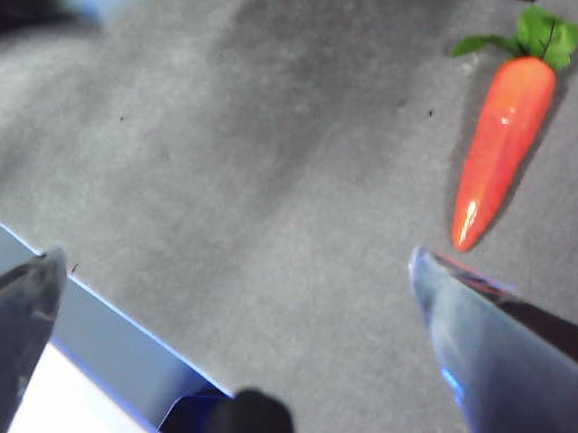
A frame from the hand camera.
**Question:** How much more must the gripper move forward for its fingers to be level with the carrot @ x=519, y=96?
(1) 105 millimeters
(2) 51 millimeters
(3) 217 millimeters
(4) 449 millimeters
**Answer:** (3)

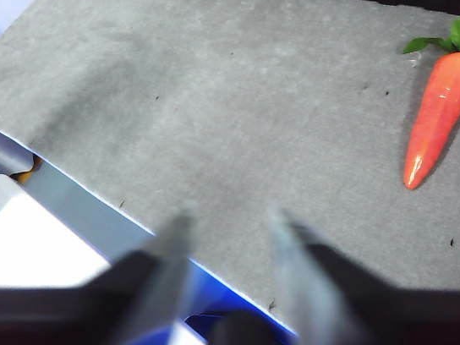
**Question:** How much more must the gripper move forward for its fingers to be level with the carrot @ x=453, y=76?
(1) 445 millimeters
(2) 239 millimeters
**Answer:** (2)

